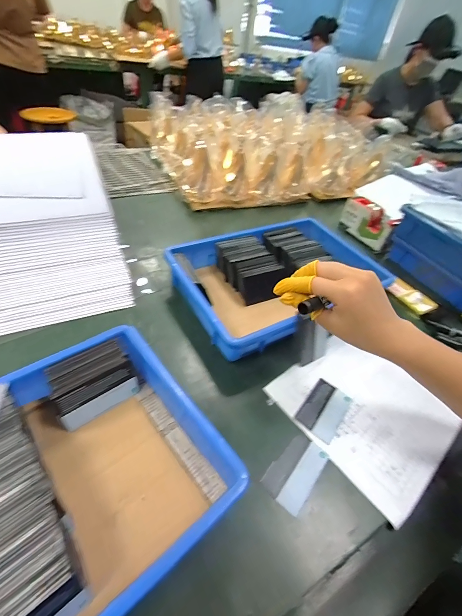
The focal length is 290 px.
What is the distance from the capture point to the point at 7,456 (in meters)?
0.267

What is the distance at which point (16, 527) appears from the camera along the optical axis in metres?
0.235

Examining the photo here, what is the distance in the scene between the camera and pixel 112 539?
27.3 cm

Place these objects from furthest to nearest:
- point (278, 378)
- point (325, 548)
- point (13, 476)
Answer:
point (278, 378) → point (325, 548) → point (13, 476)

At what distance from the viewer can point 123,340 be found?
37.5 centimetres

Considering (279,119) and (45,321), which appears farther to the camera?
(279,119)

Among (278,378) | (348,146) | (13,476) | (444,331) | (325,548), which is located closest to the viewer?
(13,476)

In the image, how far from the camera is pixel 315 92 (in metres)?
2.131

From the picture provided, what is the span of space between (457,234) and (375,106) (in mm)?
1482

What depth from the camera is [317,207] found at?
0.848 m

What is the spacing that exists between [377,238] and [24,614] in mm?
767

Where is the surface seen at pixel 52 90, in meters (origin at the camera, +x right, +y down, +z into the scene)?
(-1.140, -1.385, 1.878)

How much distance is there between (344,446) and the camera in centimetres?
37.1

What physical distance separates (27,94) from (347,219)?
2105mm

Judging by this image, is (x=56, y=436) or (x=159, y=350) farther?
(x=159, y=350)

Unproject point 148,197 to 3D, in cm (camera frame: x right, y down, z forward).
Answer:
(-21.3, -28.3, 75.6)

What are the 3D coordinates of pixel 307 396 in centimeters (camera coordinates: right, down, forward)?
(10.7, 12.3, 41.3)

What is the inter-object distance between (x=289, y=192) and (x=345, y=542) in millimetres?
754

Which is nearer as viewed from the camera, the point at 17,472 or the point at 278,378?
the point at 17,472

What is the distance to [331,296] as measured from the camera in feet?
0.974

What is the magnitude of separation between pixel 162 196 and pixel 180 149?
0.182 m

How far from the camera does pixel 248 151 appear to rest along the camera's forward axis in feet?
2.527

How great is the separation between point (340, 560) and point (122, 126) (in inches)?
108.81
